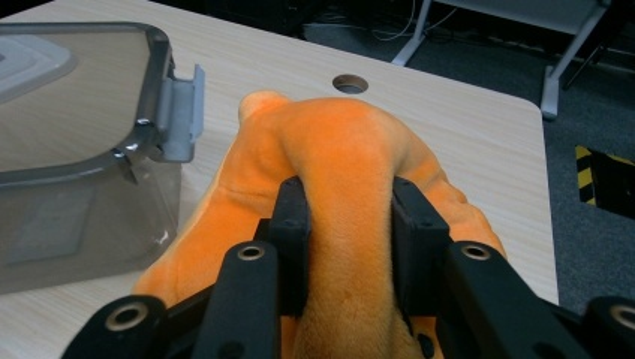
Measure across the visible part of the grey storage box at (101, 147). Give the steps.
True span: about 18.8 cm
Opposite edges: (101, 23), (101, 274)
Span in pixels = 274 - 23 = 251 px
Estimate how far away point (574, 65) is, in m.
1.912
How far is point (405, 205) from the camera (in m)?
0.083
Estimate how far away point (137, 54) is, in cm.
25.3
